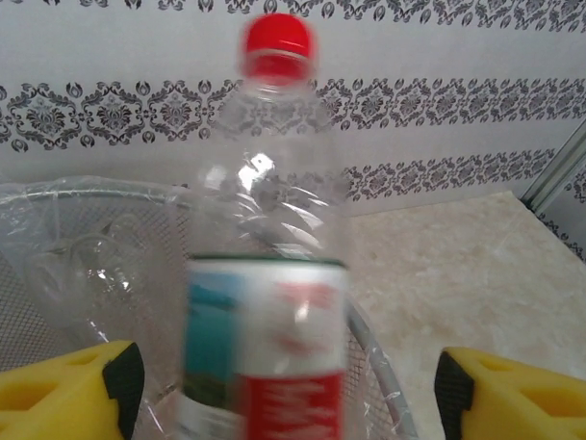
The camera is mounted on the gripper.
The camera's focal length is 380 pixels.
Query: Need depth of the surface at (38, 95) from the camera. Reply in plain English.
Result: 33.3 cm, roughly.
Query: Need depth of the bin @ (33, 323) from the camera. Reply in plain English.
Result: 23.1 cm, roughly.
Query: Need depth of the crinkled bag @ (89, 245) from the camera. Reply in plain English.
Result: 22.6 cm, roughly.
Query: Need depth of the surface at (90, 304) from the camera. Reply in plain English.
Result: 25.6 cm, roughly.
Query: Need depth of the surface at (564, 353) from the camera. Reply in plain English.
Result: 51.0 cm, roughly.
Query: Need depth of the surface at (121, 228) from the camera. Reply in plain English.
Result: 22.3 cm, roughly.
